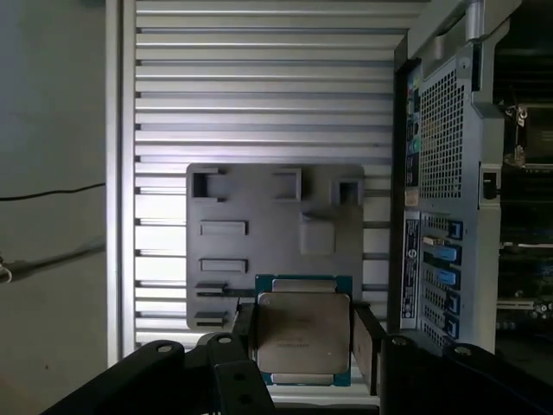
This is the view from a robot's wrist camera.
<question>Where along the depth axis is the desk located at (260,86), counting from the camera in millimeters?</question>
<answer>421</answer>
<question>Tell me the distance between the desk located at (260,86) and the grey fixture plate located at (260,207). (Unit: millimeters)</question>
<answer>151</answer>
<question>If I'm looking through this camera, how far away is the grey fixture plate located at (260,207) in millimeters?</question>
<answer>420</answer>
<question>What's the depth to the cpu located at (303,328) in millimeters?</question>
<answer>157</answer>
